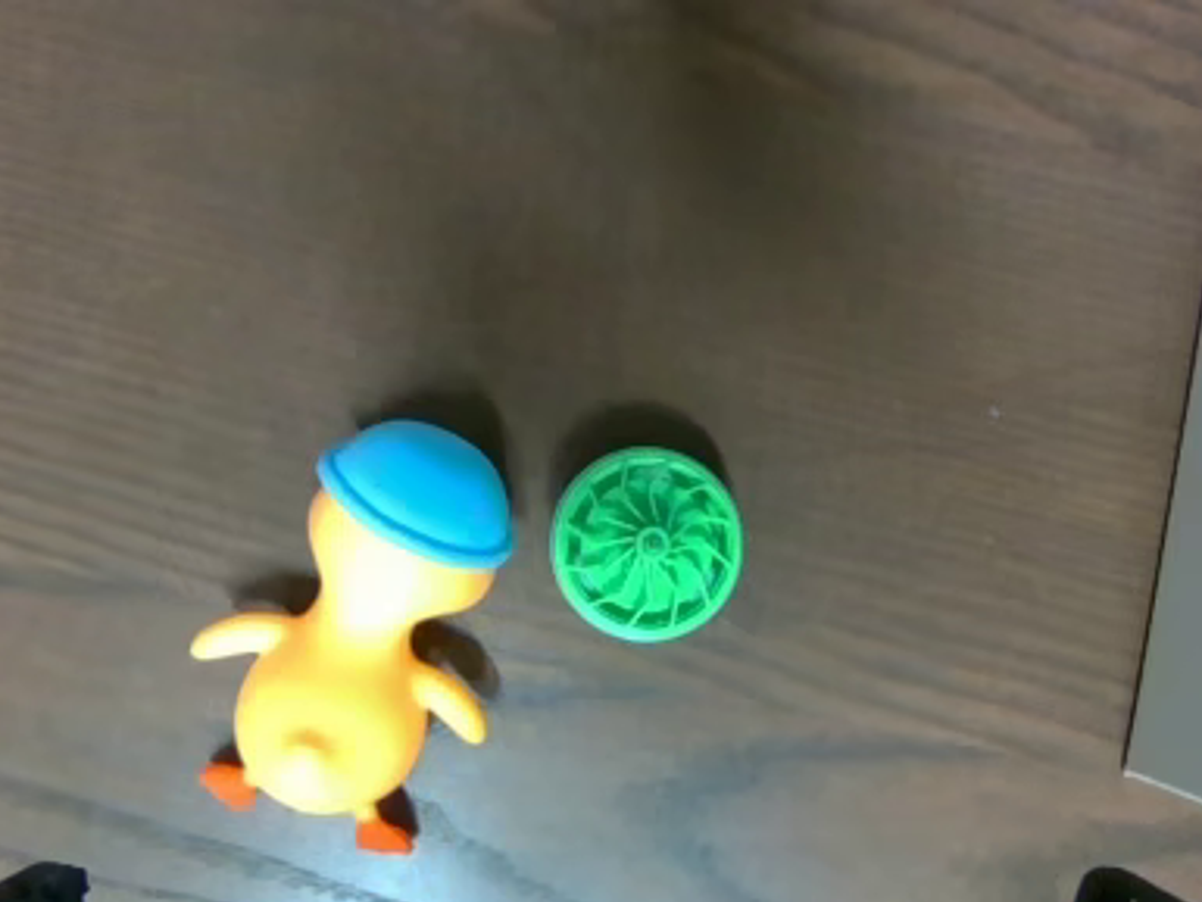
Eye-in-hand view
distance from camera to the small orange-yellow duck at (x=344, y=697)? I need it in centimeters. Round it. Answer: 25 cm
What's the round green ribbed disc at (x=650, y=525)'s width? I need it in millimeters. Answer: 50 mm
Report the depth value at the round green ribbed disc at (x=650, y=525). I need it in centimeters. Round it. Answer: 27 cm
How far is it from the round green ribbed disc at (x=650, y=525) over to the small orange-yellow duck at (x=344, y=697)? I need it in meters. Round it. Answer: 0.09 m
